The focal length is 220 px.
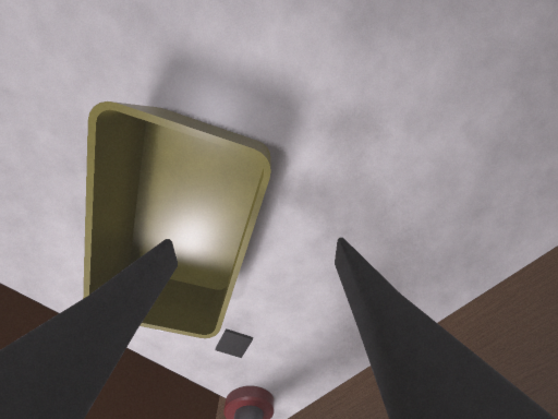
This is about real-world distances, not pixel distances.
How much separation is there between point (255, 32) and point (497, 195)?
340 millimetres

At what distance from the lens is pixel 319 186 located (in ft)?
0.880

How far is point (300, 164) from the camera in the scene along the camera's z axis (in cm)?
25.8

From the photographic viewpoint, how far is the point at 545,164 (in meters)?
0.268

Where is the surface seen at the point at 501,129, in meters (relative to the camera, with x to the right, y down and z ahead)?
(0.251, -0.090, 0.251)

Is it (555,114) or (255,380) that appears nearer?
(555,114)

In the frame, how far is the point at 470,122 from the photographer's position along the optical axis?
0.248m

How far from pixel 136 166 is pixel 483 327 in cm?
218.0

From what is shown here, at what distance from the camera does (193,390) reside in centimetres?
62.1

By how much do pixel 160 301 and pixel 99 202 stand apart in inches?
5.47

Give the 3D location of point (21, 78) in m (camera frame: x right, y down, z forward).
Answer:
(-0.251, -0.128, 0.217)

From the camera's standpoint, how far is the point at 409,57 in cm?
22.2

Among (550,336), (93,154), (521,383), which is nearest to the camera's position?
(93,154)

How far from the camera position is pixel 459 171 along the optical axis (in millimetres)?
268

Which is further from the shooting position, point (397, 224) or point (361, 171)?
point (397, 224)

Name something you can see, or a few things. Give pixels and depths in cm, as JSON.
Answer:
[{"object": "bin", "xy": [174, 203], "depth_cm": 26.7}, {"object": "tile", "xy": [233, 343], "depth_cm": 35.4}]

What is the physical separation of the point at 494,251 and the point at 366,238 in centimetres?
18.6

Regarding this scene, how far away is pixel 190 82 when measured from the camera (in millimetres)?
224
